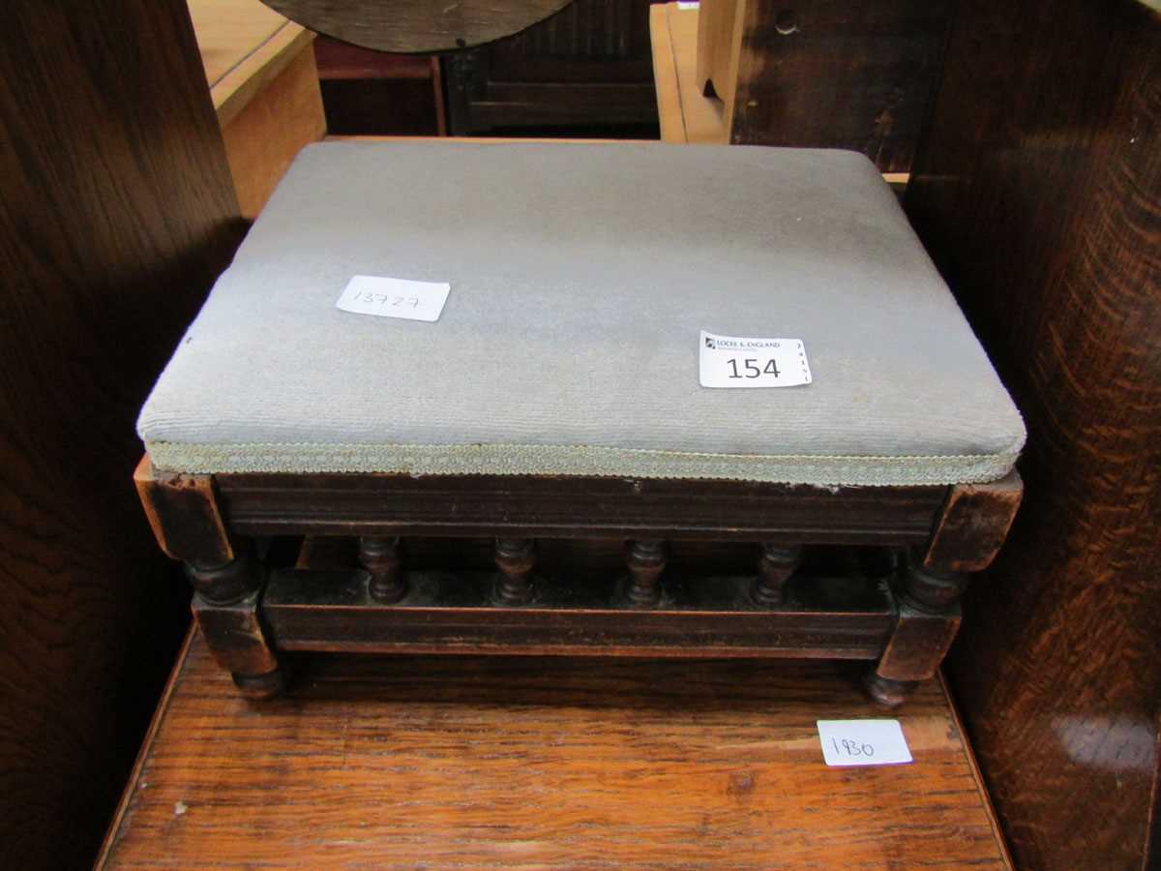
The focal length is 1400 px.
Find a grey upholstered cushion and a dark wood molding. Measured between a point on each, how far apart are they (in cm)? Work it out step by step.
Grey upholstered cushion: pixel (584, 324), depth ≈ 62.3 cm
Dark wood molding: pixel (575, 509), depth ≈ 61.7 cm
Difference in the image plane ≈ 8.2 cm
Depth difference = 62.3 - 61.7 = 0.6 cm
Total distance = √(difference in the image plane² + depth difference²) = √(8.2² + 0.6²) = 8.2 cm
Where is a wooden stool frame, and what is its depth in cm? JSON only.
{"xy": [574, 609], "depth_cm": 66.8}
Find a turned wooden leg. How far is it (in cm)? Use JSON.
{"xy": [917, 632], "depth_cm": 67.0}
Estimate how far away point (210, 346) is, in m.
0.61
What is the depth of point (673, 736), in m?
0.72
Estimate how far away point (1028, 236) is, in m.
0.68
